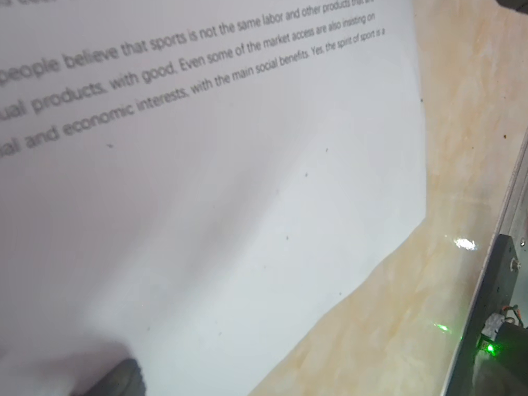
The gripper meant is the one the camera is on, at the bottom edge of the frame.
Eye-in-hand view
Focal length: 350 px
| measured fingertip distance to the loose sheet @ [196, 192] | 5.6 cm. |
